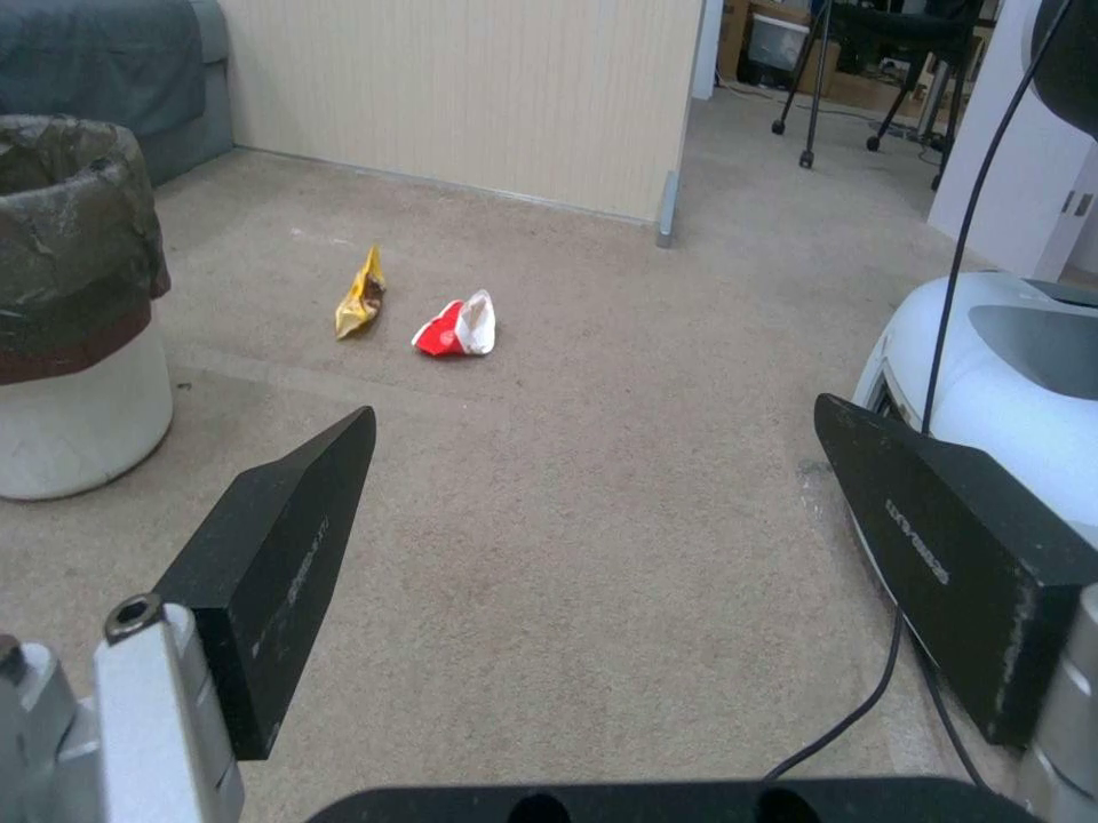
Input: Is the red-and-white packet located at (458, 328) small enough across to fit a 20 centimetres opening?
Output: yes
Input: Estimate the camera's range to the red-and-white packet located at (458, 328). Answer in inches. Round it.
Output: Looking through the camera, the red-and-white packet located at (458, 328) is about 36 inches away.
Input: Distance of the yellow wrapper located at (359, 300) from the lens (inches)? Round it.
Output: In this image, the depth of the yellow wrapper located at (359, 300) is roughly 39 inches.
